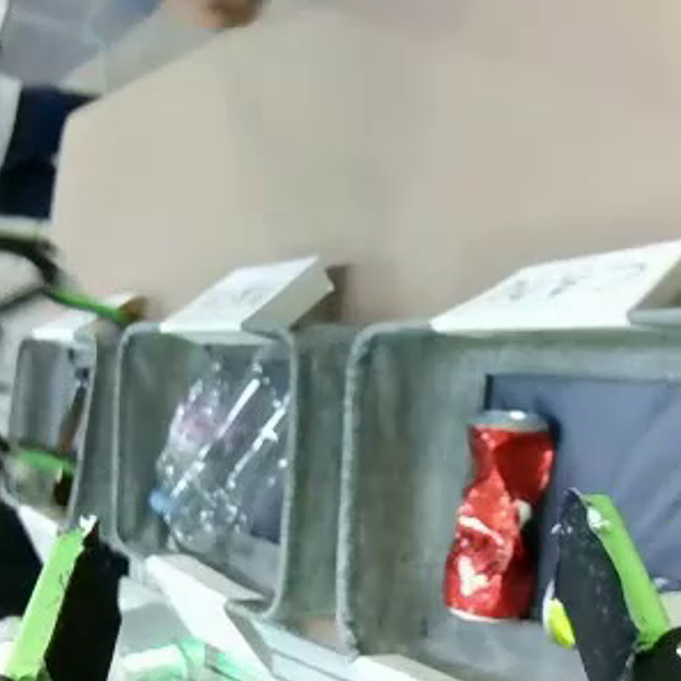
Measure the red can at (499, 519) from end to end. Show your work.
Actual size ≈ 12.8 cm
Edges: (485, 620), (514, 417)
Size in the image = √((514 - 485)² + (620 - 417)²) = 205 px
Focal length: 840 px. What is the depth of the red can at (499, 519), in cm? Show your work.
Distance from the camera = focal length · actual size / size in the image = 840 · 12.8 / 205 = 52.4 cm
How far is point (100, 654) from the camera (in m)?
0.133
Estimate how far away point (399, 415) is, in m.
0.555
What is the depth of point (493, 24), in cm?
60.2
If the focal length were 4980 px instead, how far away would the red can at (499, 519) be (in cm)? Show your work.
Distance from the camera = focal length · actual size / size in the image = 4980 · 12.8 / 205 = 310.9 cm
